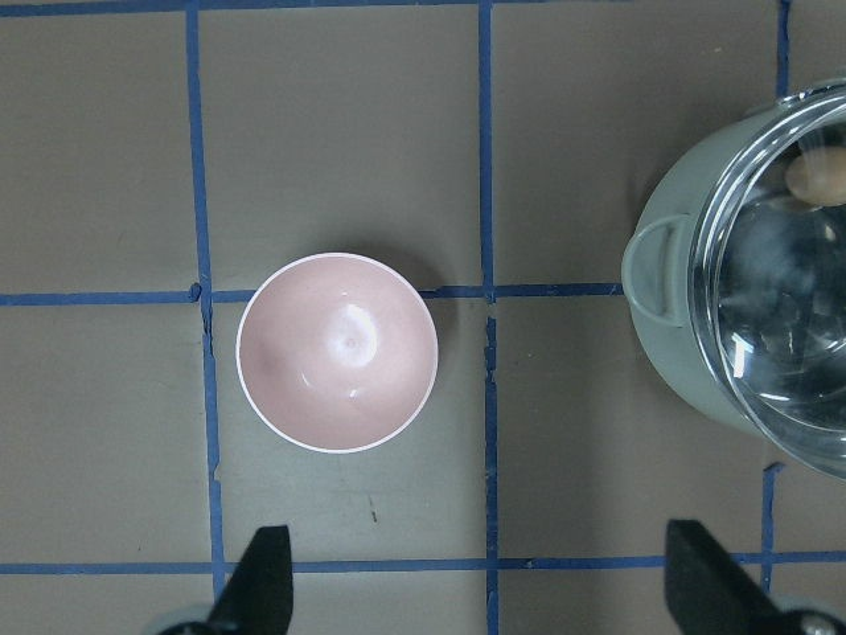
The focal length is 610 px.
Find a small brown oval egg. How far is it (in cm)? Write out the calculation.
Pixel: (814, 177)
Endpoints: (815, 148), (815, 204)
Span in the image = 204 − 148 = 56 px
True span ≈ 4.2 cm
Distance from the camera = focal length × true span / span in the image = 610 × 4.2 / 56 = 45.8 cm
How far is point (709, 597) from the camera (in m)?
0.12
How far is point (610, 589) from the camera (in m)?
0.54
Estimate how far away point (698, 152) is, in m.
0.43
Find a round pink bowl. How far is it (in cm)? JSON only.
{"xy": [336, 349], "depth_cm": 51.5}
